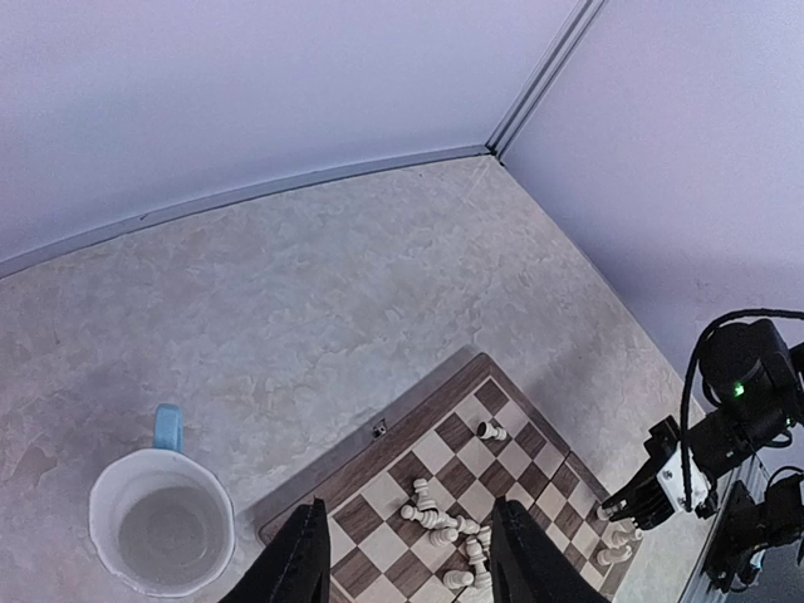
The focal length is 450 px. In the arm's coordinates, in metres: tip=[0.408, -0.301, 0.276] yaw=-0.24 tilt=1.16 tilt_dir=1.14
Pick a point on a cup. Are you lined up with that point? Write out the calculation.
Cup: pixel (160, 511)
Going straight down, the gripper lands at: (276, 571)
Error right in the picture ≈ -0.092 m
Error up in the picture ≈ 0.029 m
Picture right, in the arm's axes = (cos(yaw), sin(yaw)) = (cos(-0.24), sin(-0.24)) = (0.971, -0.238)
Picture up, in the arm's axes = (-sin(yaw), cos(yaw)) = (0.238, 0.971)
Move = error right × picture right + error up × picture up = -0.092 × (0.971, -0.238) + 0.029 × (0.238, 0.971) = (-0.082, 0.050) m
New position = tip + move = (0.408, -0.301) + (-0.082, 0.050) = (0.326, -0.251) m
Length of the move = √((-0.082)² + 0.050²) = 0.096 m
Lined up (within 0.02 m)? 0.096 ≥ 0.02, so no
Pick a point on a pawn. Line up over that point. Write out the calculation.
Pawn: pixel (486, 432)
Going straight down, the gripper lands at: (276, 571)
Error right in the picture ≈ 0.173 m
Error up in the picture ≈ 0.128 m
Picture right, in the arm's axes = (cos(yaw), sin(yaw)) = (cos(-0.24), sin(-0.24)) = (0.971, -0.238)
Picture up, in the arm's axes = (-sin(yaw), cos(yaw)) = (0.238, 0.971)
Move = error right × picture right + error up × picture up = 0.173 × (0.971, -0.238) + 0.128 × (0.238, 0.971) = (0.198, 0.083) m
New position = tip + move = (0.408, -0.301) + (0.198, 0.083) = (0.606, -0.218) m
Length of the move = √(0.198² + 0.083²) = 0.215 m
Lined up before the move (within 0.02 m)? 0.215 ≥ 0.02, so no
